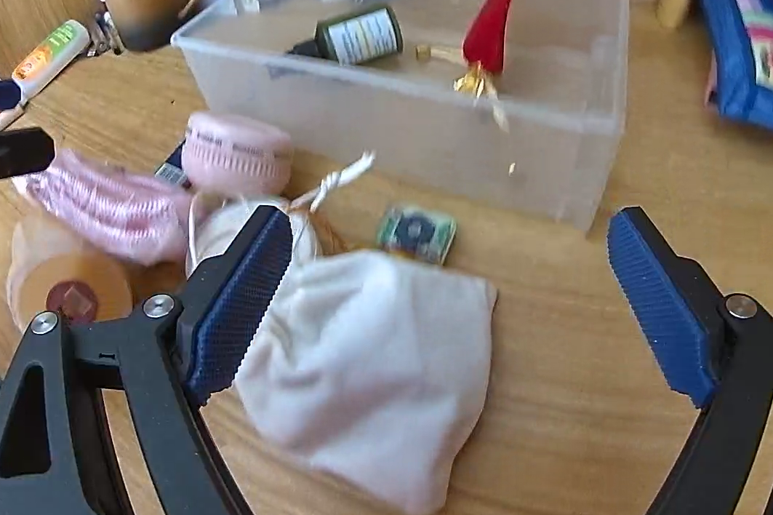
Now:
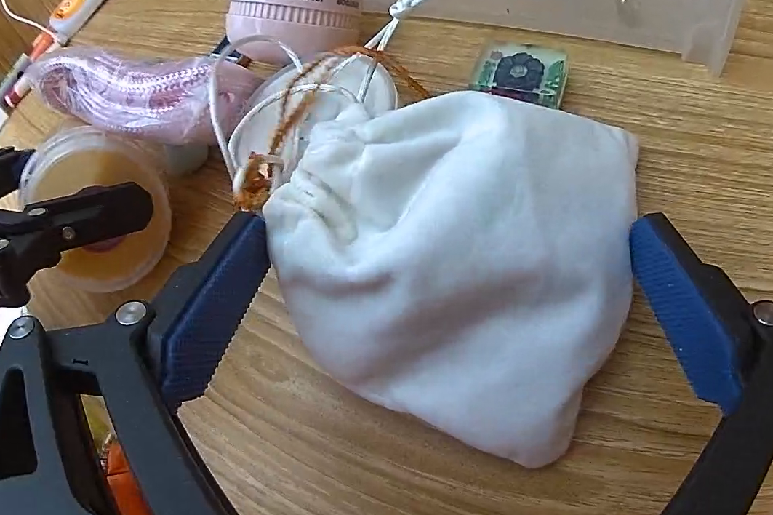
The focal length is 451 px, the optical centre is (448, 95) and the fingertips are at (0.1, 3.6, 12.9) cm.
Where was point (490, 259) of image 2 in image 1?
[383, 369]
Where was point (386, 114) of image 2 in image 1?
[311, 263]
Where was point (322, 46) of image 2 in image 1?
[259, 192]
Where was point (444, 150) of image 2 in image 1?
[351, 294]
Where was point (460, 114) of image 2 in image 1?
[363, 270]
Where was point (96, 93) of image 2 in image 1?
[76, 205]
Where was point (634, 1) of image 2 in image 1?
[519, 170]
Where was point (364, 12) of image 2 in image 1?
[295, 157]
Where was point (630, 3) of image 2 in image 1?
[516, 172]
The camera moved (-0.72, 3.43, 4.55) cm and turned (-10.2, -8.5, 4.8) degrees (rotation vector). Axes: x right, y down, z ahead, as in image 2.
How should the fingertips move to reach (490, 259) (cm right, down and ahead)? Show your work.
In image 1: (383, 369)
Lens distortion: too large to triangulate
Estimated depth ≈ 9.5 cm
Right of the camera = (x − centre x) × depth ÷ focal length = (490 − 448) × 9.5 ÷ 451 = 0.9 cm
Down from the camera = (y − centre y) × depth ÷ focal length = (259 − 95) × 9.5 ÷ 451 = 3.5 cm
Offset = (right, down, depth) − fingertips = (0.9, 3.5, 9.5) − (0.1, 3.6, 12.9) = (0.8, -0.1, -3.4) cm
Between the fingers? maybe
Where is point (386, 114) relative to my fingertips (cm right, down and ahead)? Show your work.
In image 1: (311, 263)
Lens distortion: too large to triangulate
Estimated depth ≈ 12.1 cm
Right of the camera = (x − centre x) × depth ÷ focal length = (386 − 448) × 12.1 ÷ 451 = -1.7 cm
Down from the camera = (y − centre y) × depth ÷ focal length = (114 − 95) × 12.1 ÷ 451 = 0.5 cm
Offset = (right, down, depth) − fingertips = (-1.7, 0.5, 12.1) − (0.1, 3.6, 12.9) = (-1.8, -3.1, -0.8) cm
Between the fingers? no
